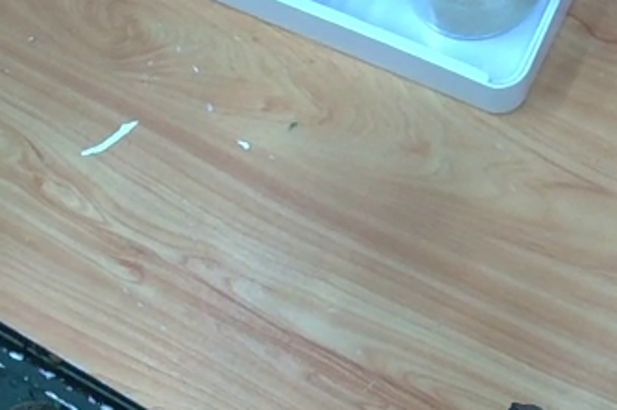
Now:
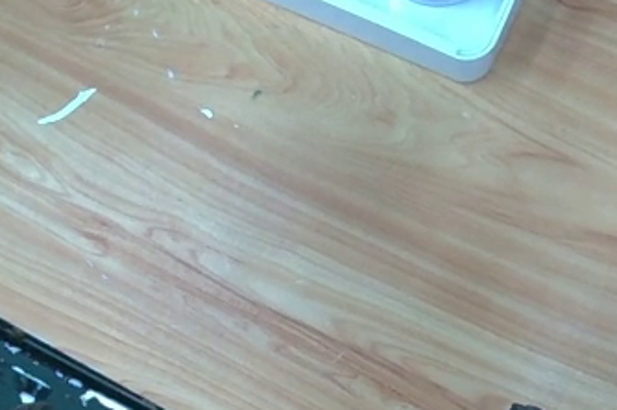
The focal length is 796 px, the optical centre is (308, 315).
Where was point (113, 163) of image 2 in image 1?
[152, 193]
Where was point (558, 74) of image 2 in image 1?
[592, 106]
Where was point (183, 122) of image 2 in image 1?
[221, 154]
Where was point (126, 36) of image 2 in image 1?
[168, 71]
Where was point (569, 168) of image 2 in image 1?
[604, 199]
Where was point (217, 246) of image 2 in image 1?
[250, 274]
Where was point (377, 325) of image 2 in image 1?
[409, 355]
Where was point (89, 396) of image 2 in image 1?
out of view
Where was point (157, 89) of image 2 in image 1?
[197, 122]
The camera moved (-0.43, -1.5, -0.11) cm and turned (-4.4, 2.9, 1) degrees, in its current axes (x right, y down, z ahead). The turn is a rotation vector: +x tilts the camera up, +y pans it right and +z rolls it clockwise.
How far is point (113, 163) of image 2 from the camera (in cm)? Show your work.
In image 1: (152, 193)
Lens distortion: small
With the camera's turn undone = (152, 193) rotated by (4.4, -2.9, -1) degrees = (104, 131)
Shift in y = 131 - 163 = -32 px
Pixels from centre = 131 - 315 = -184 px
Depth = (focal length * move down - pixels from centre * move ahead) / shift = (796 * (-1.5) - (-184) * (-0.11)) / (-32) = (-1194 - 20.24) / (-32) = -1214.24 / (-32) = 37.9 cm
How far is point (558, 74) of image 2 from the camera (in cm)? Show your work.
In image 1: (592, 106)
Lens distortion: small
With the camera's turn undone = (592, 106) rotated by (4.4, -2.9, -1) degrees = (549, 39)
Shift in y = 39 - 74 = -35 px
Pixels from centre = 39 - 315 = -276 px
Depth = (focal length * move down - pixels from centre * move ahead) / shift = (796 * (-1.5) - (-276) * (-0.11)) / (-35) = (-1194 - 30.36) / (-35) = -1224.36 / (-35) = 35.0 cm
